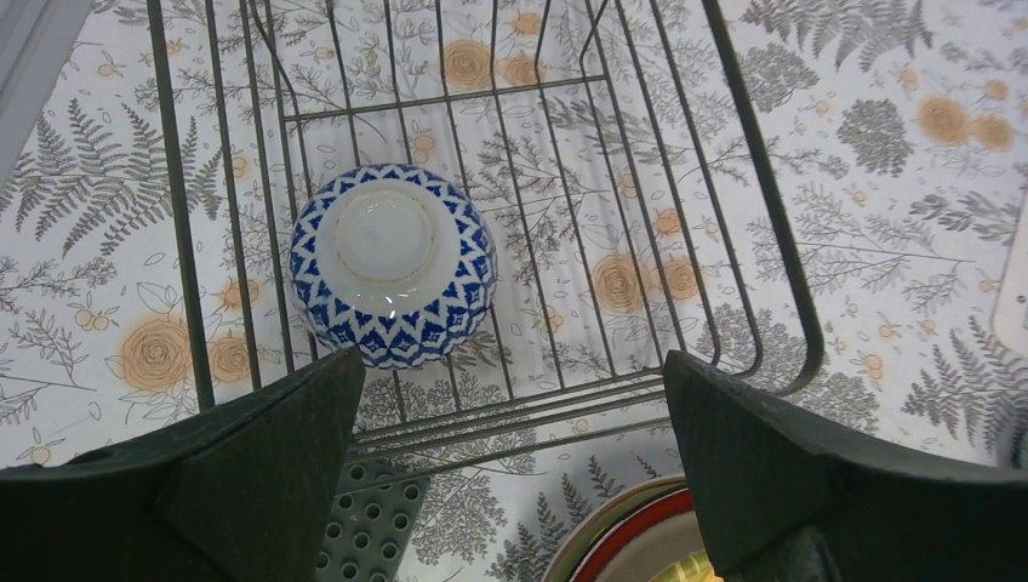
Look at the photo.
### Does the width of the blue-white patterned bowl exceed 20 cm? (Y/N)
N

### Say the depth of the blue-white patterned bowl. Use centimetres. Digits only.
24.4

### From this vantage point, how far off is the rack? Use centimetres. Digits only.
35.2

